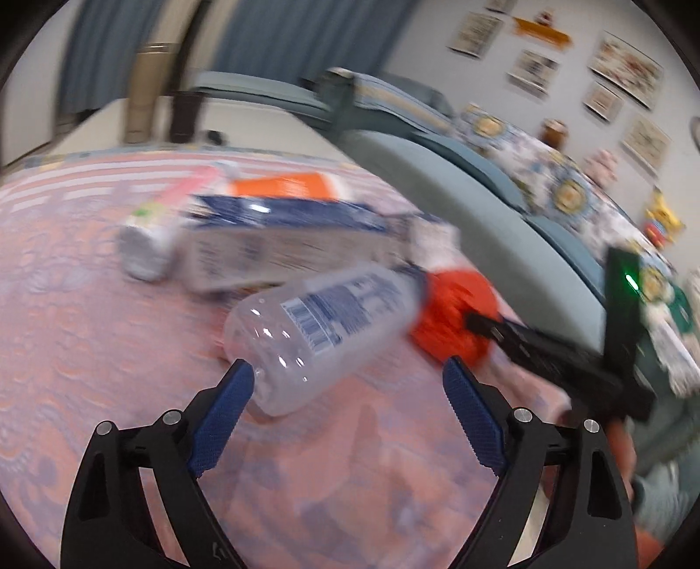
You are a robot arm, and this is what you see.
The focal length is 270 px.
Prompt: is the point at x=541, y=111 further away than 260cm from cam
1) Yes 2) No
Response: 2) No

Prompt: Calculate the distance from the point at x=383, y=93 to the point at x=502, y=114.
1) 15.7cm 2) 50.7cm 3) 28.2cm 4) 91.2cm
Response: 4) 91.2cm

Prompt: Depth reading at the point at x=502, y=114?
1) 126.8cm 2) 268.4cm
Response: 1) 126.8cm

